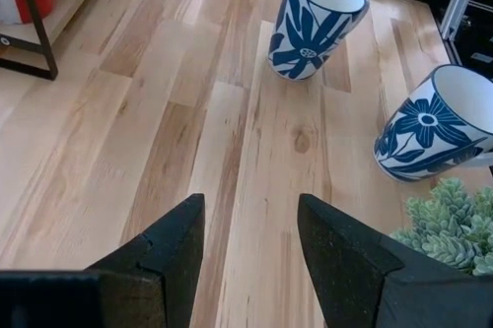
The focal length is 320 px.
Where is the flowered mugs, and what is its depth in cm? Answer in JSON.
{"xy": [314, 24], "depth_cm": 32.8}
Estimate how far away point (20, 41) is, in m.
0.291
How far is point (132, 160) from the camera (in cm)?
29.9
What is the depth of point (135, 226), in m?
0.267
